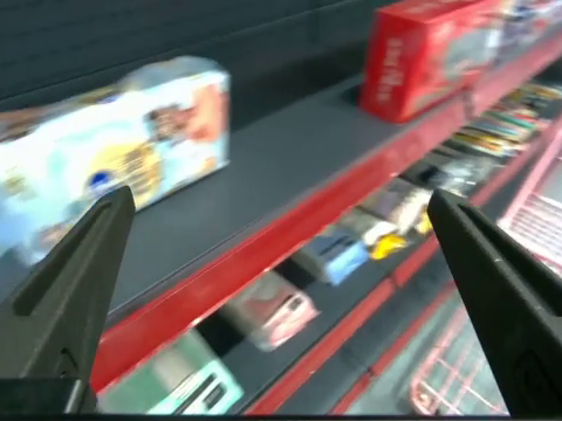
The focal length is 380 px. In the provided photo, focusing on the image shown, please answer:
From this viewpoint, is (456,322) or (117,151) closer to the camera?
(117,151)

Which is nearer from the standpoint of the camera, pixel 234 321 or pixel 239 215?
pixel 239 215

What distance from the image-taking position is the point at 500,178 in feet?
3.707

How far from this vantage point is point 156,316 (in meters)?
0.294

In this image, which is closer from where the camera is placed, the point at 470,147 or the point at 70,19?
the point at 70,19

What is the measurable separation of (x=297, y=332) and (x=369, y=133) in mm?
440

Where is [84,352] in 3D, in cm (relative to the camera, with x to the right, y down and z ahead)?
(-4.8, 3.5, 9.1)

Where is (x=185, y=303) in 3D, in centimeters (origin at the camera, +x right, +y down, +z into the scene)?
(-7.9, 7.6, 30.9)

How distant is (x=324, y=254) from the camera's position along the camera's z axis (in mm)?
838

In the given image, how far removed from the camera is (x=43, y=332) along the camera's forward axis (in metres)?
0.073

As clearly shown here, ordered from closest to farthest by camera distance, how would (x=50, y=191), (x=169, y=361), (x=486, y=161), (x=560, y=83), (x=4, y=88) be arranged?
(x=50, y=191) → (x=4, y=88) → (x=169, y=361) → (x=486, y=161) → (x=560, y=83)

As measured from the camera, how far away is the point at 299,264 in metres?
0.881

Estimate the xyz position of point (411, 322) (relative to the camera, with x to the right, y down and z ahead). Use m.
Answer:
(0.406, 0.352, 1.233)

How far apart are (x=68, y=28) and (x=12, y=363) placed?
0.511 meters

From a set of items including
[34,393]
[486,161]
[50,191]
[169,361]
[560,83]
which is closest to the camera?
[34,393]

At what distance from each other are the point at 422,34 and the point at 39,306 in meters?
0.453

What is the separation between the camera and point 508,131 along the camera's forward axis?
1.269 m

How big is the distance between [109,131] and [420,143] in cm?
38.1

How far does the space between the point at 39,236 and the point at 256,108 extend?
0.319 metres

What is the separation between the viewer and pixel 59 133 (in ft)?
0.933

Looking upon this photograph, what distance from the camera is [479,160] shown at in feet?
3.695

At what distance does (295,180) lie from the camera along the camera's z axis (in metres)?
0.396

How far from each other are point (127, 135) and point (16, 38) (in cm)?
25.6
